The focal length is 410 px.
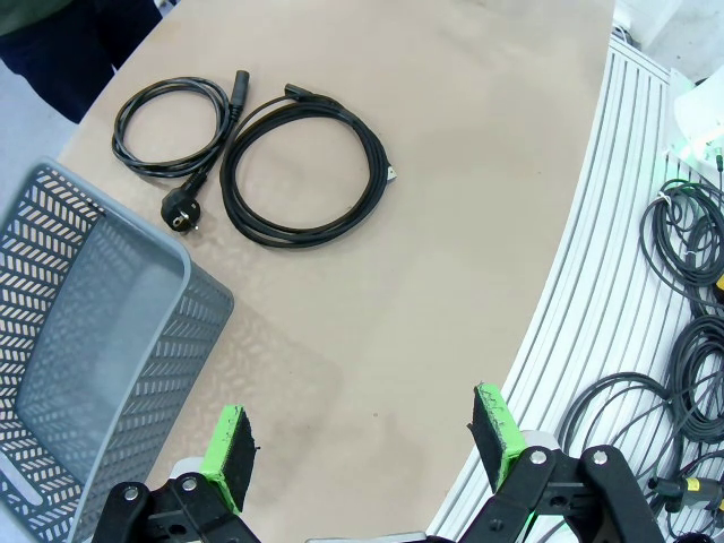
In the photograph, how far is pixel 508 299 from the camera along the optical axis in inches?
14.95

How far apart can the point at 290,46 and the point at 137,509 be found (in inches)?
19.57

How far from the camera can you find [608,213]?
56.1 centimetres

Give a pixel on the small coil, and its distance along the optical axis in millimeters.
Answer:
(118, 135), 394 millimeters

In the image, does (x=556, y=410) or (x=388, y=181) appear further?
(x=556, y=410)

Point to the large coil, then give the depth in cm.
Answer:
(232, 187), 38.8 cm

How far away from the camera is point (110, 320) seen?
0.369m

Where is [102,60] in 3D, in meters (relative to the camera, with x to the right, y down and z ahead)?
(-0.577, -0.500, 0.648)

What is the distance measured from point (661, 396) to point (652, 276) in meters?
0.192

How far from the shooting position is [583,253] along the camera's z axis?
549 millimetres

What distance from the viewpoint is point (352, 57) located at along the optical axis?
1.399 feet

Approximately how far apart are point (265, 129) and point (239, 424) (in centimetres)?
36.4

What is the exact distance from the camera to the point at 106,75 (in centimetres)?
68.2

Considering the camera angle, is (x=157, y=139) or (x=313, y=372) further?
(x=157, y=139)

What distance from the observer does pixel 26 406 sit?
348 millimetres

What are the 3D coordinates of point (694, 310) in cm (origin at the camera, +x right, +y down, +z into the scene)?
(54.6, 3.2, 53.1)

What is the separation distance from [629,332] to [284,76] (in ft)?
1.945

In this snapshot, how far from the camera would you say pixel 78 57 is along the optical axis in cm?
56.9

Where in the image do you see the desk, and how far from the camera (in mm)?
(453,225), 392 mm
